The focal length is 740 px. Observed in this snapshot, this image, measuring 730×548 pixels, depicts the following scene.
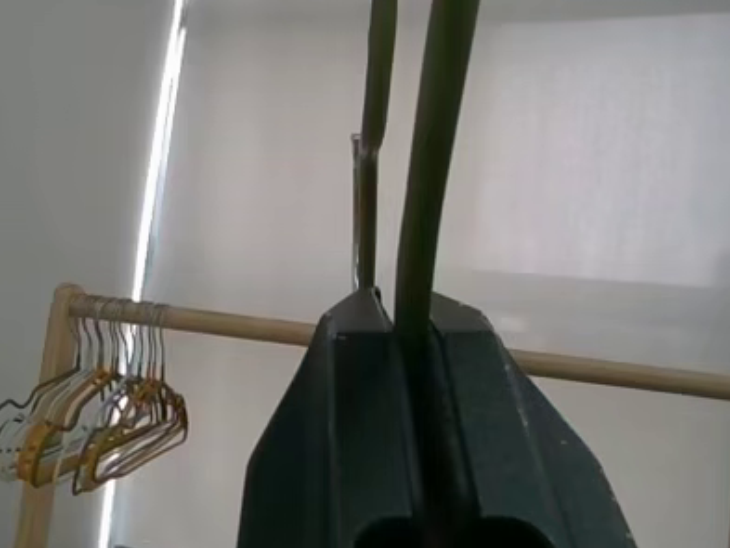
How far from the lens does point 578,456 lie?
6.8 centimetres

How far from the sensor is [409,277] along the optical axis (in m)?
0.077

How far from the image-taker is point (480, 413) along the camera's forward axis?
6.8 cm

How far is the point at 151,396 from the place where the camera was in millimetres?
860

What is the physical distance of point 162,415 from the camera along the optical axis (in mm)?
889

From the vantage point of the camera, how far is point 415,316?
7.7 centimetres

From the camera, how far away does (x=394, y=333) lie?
0.075 meters
